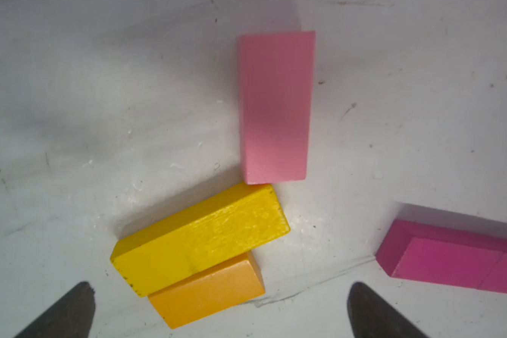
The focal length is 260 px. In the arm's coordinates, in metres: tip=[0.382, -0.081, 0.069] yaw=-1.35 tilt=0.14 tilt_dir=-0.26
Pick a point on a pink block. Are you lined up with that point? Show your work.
Pink block: at (274, 57)
Spot straight below the gripper: (219, 233)
Error right in the image ≈ 0.022 m
Error up in the image ≈ 0.078 m
Image right, in the arm's axes = (cos(yaw), sin(yaw)) = (cos(-1.35), sin(-1.35)) = (0.219, -0.976)
Image up, in the arm's axes = (-sin(yaw), cos(yaw)) = (0.976, 0.219)
Move = error right × image right + error up × image up = 0.022 × (0.219, -0.976) + 0.078 × (0.976, 0.219) = (0.081, -0.004) m
Goal = tip + move = (0.382, -0.081) + (0.081, -0.004) = (0.463, -0.085) m
Length of the move = √(0.081² + (-0.004)²) = 0.081 m
Lined up (within 0.02 m)? 0.081 ≥ 0.02, so no
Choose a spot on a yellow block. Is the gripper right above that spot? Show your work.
Yellow block: at (238, 219)
Spot straight below the gripper: (219, 233)
Error right in the image ≈ 0.010 m
Error up in the image ≈ 0.007 m
Image right, in the arm's axes = (cos(yaw), sin(yaw)) = (cos(-1.35), sin(-1.35)) = (0.219, -0.976)
Image up, in the arm's axes = (-sin(yaw), cos(yaw)) = (0.976, 0.219)
Move = error right × image right + error up × image up = 0.010 × (0.219, -0.976) + 0.007 × (0.976, 0.219) = (0.009, -0.008) m
Goal = tip + move = (0.382, -0.081) + (0.009, -0.008) = (0.391, -0.089) m
Length of the move = √(0.009² + (-0.008)²) = 0.012 m
Lined up (within 0.02 m)? 0.012 < 0.02, so yes
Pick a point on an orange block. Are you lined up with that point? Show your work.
Orange block: at (228, 284)
Spot straight below the gripper: (219, 233)
Error right in the image ≈ 0.005 m
Error up in the image ≈ -0.033 m
Image right, in the arm's axes = (cos(yaw), sin(yaw)) = (cos(-1.35), sin(-1.35)) = (0.219, -0.976)
Image up, in the arm's axes = (-sin(yaw), cos(yaw)) = (0.976, 0.219)
Move = error right × image right + error up × image up = 0.005 × (0.219, -0.976) + (-0.033) × (0.976, 0.219) = (-0.031, -0.012) m
Goal = tip + move = (0.382, -0.081) + (-0.031, -0.012) = (0.351, -0.093) m
Length of the move = √((-0.031)² + (-0.012)²) = 0.033 m
Lined up (within 0.02 m)? 0.033 ≥ 0.02, so no
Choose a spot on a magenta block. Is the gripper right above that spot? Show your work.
Magenta block: at (423, 252)
Spot straight below the gripper: (219, 233)
Error right in the image ≈ 0.112 m
Error up in the image ≈ -0.017 m
Image right, in the arm's axes = (cos(yaw), sin(yaw)) = (cos(-1.35), sin(-1.35)) = (0.219, -0.976)
Image up, in the arm's axes = (-sin(yaw), cos(yaw)) = (0.976, 0.219)
Move = error right × image right + error up × image up = 0.112 × (0.219, -0.976) + (-0.017) × (0.976, 0.219) = (0.008, -0.113) m
Goal = tip + move = (0.382, -0.081) + (0.008, -0.113) = (0.390, -0.194) m
Length of the move = √(0.008² + (-0.113)²) = 0.113 m
Lined up (within 0.02 m)? 0.113 ≥ 0.02, so no
